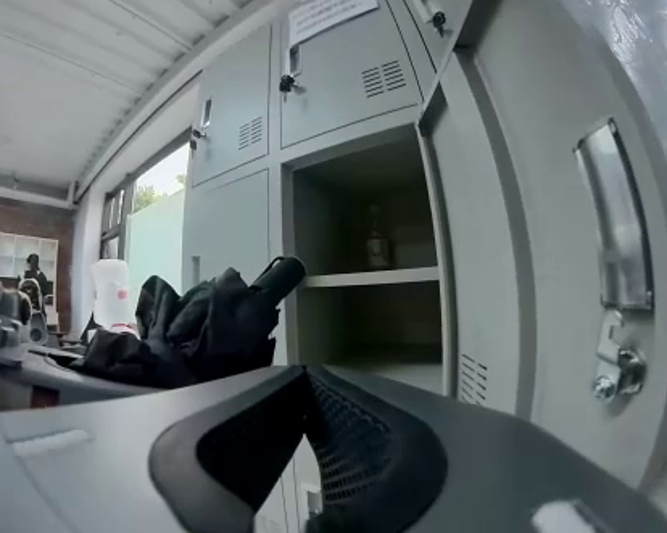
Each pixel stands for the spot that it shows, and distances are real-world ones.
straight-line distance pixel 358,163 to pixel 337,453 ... 17.4 in.
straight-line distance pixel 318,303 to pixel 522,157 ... 16.2 in.
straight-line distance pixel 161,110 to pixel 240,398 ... 96.1 in.
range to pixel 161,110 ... 59.8 in.
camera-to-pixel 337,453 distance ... 3.4 in.
